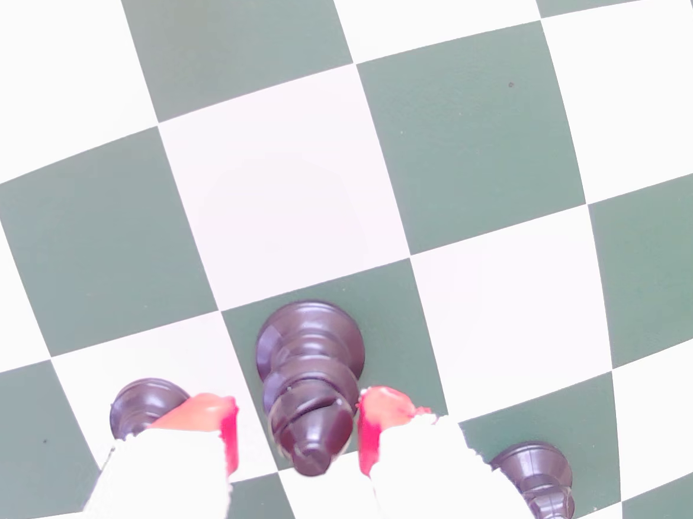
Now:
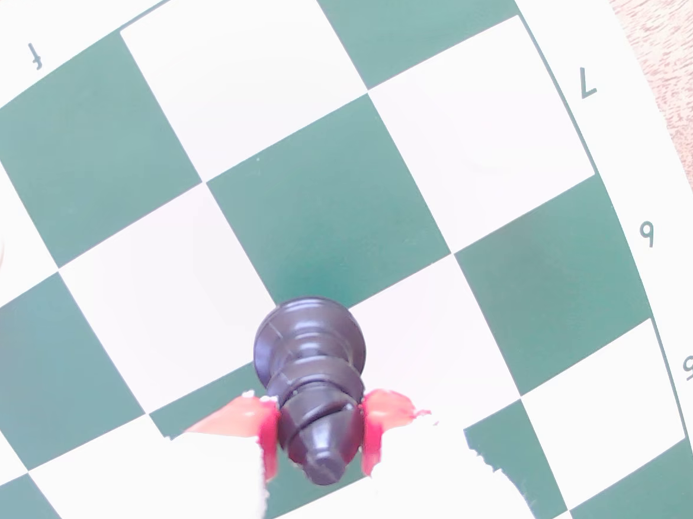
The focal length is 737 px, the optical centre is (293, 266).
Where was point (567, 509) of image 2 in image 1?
out of view
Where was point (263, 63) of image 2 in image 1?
out of view
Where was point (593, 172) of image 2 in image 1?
out of view
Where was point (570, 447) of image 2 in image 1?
out of view
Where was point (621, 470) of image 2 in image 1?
out of view
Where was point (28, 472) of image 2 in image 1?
[156, 127]
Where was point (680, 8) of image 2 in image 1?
out of view
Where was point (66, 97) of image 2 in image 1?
out of view
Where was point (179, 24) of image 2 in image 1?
out of view
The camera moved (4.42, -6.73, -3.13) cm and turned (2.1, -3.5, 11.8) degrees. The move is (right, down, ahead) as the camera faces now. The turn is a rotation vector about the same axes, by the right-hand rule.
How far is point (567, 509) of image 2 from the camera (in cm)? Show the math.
In image 1: out of view, so can't triangulate
Estimated depth ≈ 16.4 cm
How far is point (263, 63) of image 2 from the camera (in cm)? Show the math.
In image 1: out of view, so can't triangulate
Estimated depth ≈ 14.2 cm
